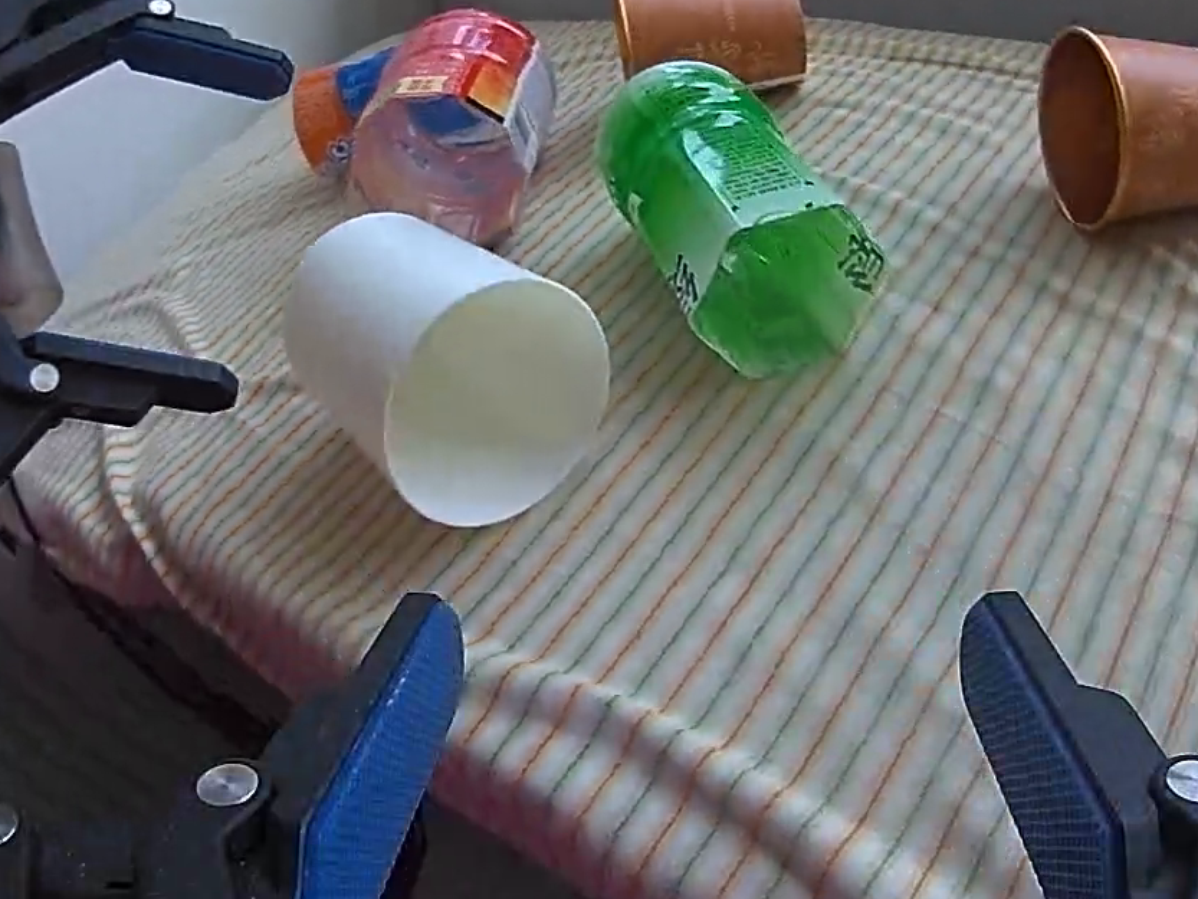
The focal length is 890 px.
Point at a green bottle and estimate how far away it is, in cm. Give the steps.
Location: (765, 258)
Edges: (664, 275), (800, 161)
Size in the image = √((800 − 664)² + (275 − 161)²) = 177 px
Real size ≈ 5.3 cm
Depth = focal length × real size ÷ size in the image = 890 × 5.3 ÷ 177 = 26.6 cm
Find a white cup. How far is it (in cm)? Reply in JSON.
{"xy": [453, 361], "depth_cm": 22.2}
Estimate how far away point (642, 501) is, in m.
0.252
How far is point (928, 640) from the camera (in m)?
0.201
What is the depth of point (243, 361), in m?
0.358
